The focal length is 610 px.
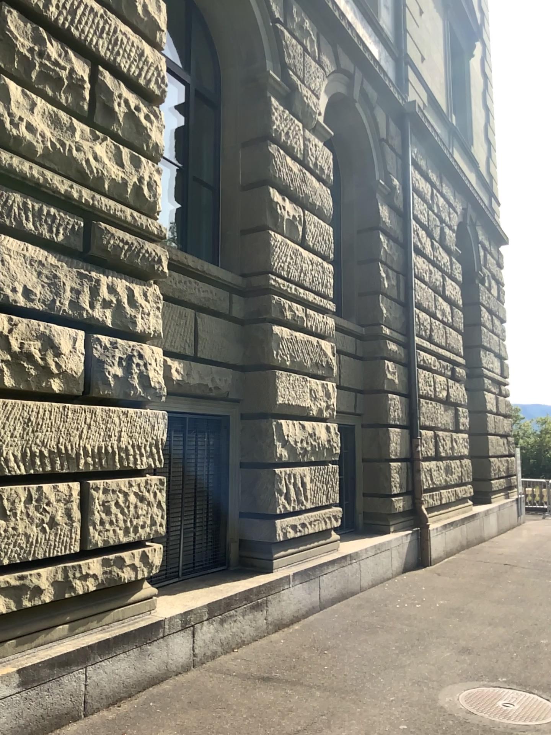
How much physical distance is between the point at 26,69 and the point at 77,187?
2.60 ft

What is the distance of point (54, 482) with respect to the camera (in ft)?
12.6

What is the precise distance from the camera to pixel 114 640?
3.98 m

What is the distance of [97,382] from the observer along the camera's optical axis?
13.9 feet

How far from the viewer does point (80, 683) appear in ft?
12.3

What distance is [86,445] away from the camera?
4090 mm

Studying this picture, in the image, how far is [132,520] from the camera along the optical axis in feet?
14.5

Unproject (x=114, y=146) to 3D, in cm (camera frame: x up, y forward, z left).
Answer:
(166, 474, 124)

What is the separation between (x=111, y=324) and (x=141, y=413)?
702mm

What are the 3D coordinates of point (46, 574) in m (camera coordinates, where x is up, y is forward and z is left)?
(-1.32, 3.75, 1.41)

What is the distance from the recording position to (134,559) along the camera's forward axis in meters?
4.42

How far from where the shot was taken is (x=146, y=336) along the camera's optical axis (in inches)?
189

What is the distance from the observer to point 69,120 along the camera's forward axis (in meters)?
4.28

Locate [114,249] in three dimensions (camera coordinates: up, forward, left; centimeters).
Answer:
(82, 457, 120)
